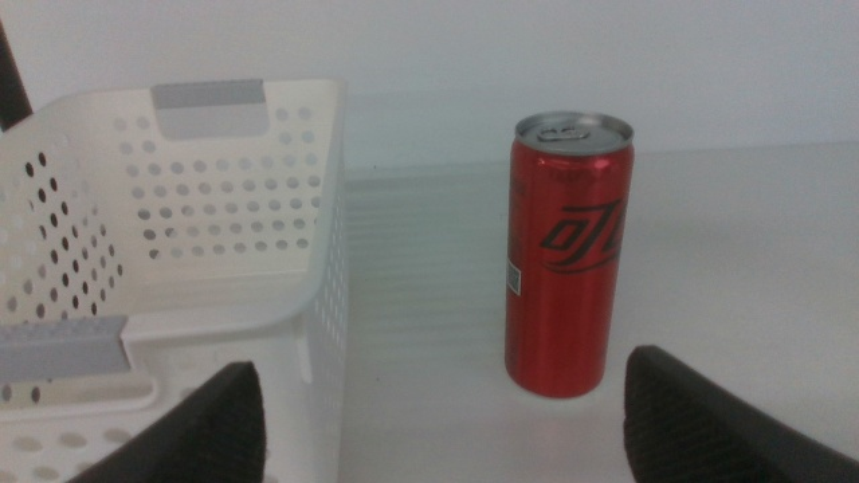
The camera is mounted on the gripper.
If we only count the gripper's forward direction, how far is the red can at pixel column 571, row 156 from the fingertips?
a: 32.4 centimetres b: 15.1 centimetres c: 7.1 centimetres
b

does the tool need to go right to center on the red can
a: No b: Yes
b

